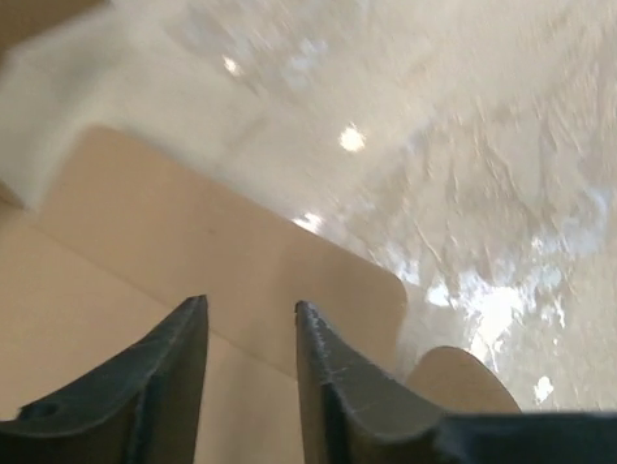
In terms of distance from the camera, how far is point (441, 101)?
239mm

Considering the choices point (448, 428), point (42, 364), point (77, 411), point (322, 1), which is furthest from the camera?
point (322, 1)

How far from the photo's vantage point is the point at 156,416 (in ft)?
0.26

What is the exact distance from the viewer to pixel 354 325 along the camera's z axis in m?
0.21

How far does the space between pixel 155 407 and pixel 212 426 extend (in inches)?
5.38

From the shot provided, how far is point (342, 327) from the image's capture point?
213 mm

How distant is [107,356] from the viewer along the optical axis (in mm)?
212

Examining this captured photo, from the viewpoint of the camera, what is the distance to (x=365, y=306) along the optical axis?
8.46 inches

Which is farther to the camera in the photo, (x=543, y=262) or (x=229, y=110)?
(x=229, y=110)

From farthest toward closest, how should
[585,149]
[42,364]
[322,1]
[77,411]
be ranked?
1. [322,1]
2. [585,149]
3. [42,364]
4. [77,411]

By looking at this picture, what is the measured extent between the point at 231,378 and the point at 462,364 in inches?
3.65

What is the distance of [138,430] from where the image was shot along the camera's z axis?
68 millimetres

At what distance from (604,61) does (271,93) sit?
0.16 meters

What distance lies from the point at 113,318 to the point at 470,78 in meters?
0.20

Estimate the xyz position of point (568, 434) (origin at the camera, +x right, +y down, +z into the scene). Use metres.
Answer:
(0.017, 0.013, 0.034)

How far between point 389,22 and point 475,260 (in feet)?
0.40

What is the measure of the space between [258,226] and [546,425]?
19.5 cm

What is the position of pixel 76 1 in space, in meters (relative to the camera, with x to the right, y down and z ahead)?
(-0.117, -0.116, 0.246)

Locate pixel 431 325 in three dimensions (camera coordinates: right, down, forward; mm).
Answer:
(51, 39, 214)

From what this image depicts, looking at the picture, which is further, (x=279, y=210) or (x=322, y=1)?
(x=322, y=1)

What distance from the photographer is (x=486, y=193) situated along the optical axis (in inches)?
8.95

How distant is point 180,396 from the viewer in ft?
0.32
